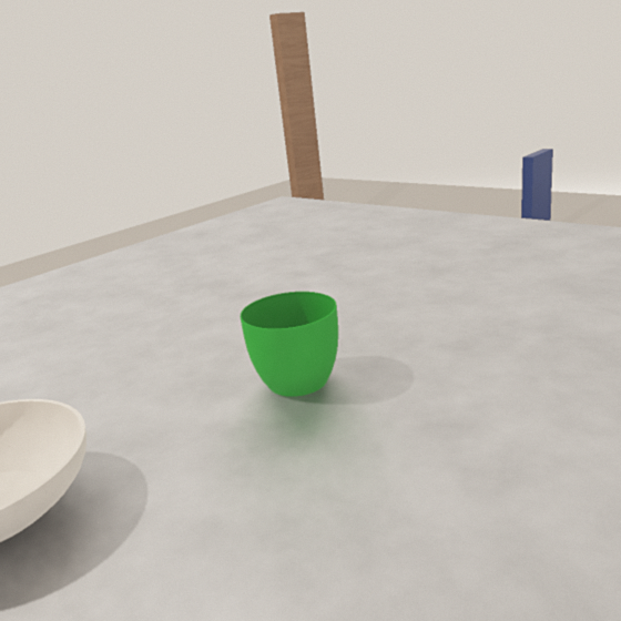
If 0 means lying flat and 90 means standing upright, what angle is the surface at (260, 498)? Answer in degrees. 0
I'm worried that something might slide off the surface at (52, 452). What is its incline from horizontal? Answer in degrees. 38
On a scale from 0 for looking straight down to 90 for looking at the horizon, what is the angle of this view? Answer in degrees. 68
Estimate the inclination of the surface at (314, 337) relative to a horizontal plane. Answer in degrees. 89
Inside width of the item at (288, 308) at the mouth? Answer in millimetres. 79
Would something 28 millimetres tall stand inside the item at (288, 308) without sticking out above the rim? Yes.
